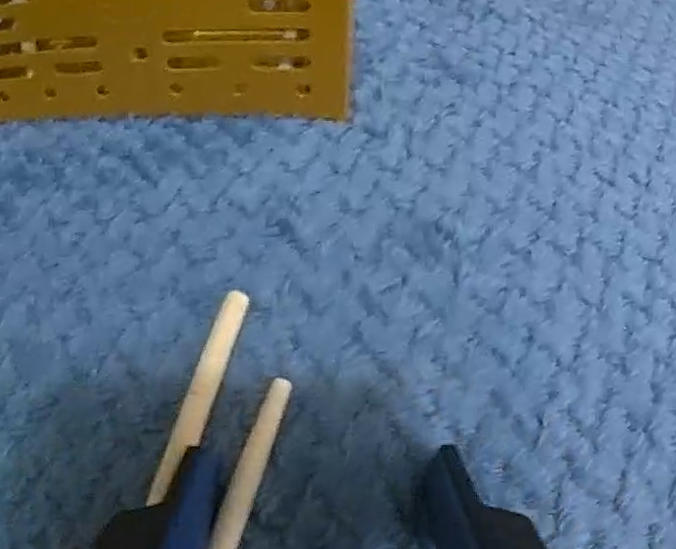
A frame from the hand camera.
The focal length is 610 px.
From the camera's viewpoint, the closer of the spot at [588, 54] and the spot at [85, 445] is the spot at [85, 445].
The distance from the camera to the spot at [342, 4] is 0.18 meters.
The distance between the lens and the spot at [113, 104] is 0.21 meters.
